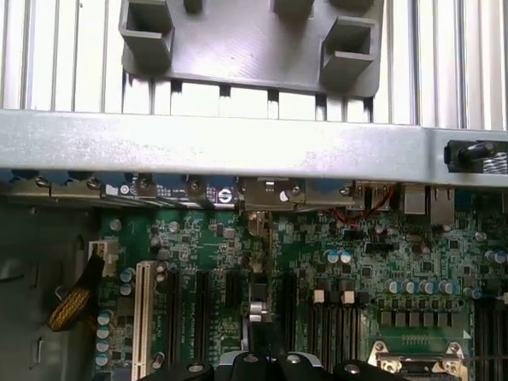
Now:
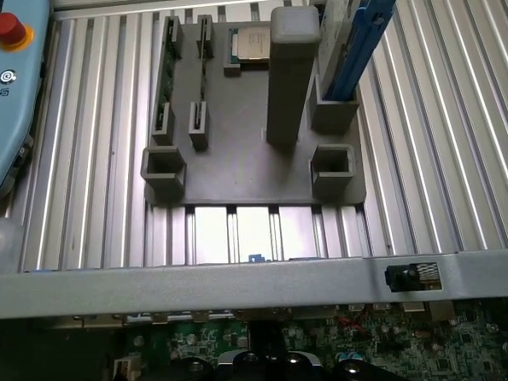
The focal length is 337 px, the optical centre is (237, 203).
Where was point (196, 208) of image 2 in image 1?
[184, 85]
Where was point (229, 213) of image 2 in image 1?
[221, 94]
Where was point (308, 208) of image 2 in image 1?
[312, 98]
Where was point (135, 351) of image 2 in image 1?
[111, 235]
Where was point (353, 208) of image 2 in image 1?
[361, 102]
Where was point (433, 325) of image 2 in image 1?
[425, 230]
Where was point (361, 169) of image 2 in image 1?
[379, 56]
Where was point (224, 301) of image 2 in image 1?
[240, 165]
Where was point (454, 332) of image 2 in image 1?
[443, 238]
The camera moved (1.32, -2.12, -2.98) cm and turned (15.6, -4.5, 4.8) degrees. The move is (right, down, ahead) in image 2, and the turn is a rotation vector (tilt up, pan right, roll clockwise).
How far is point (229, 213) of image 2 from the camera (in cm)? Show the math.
In image 1: (221, 94)
Lens distortion: small
Without the rotation = (221, 94) rotated by (-15.6, 4.5, -4.8) degrees = (243, 190)
Disparity in y = 190 − 213 = -23 px
Pixels from centre = 190 − 203 = -13 px
Depth = (focal length × move down − pixels from centre × move ahead) / disparity = (337 × (-2.12) − (-13) × (-2.98)) / (-23) = (-714.44 − 38.74) / (-23) = -753.18 / (-23) = 32.7 cm
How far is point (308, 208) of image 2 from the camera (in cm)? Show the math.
In image 1: (312, 98)
Lens distortion: small
Without the rotation = (312, 98) rotated by (-15.6, 4.5, -4.8) degrees = (331, 185)
Disparity in x = 331 − 308 = 23 px
Pixels from centre = 331 − 237 = 94 px
Depth = (focal length × move right − pixels from centre × move ahead) / disparity = (337 × 1.32 − 94 × (-2.98)) / 23 = (444.84 − (-280.12)) / 23 = 724.96 / 23 = 31.5 cm
